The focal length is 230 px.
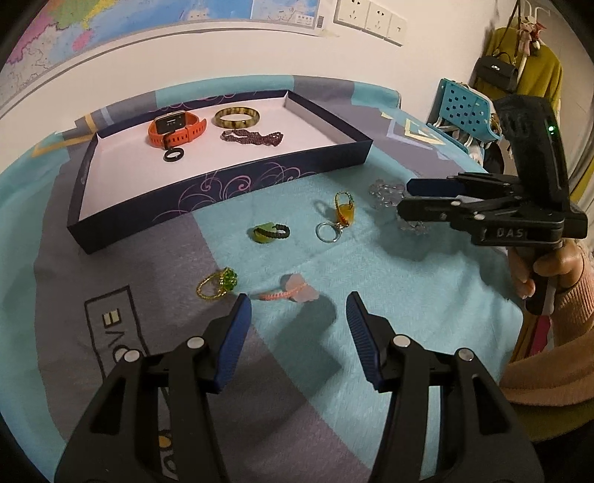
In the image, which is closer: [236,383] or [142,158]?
[236,383]

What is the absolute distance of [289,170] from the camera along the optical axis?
19.2cm

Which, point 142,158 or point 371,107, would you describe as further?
point 371,107

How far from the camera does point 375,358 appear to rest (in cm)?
6.9

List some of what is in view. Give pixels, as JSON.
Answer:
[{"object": "clear crystal bead bracelet", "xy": [385, 191]}]

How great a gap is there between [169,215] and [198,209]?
0.024m

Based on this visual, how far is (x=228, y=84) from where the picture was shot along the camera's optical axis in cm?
30.3

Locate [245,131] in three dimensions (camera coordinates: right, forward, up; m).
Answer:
(-0.064, 0.247, 0.130)

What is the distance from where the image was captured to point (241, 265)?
0.143 metres

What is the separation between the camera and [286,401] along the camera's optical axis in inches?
3.75

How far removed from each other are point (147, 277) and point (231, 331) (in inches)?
3.25

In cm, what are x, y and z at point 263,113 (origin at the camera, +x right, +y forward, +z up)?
(-5.2, 29.7, 18.6)

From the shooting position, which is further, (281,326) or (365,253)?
(365,253)

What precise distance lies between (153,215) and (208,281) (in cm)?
6.7

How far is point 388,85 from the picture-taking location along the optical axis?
505 mm

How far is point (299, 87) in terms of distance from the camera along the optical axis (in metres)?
0.377

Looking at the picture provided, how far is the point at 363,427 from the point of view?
0.088 m
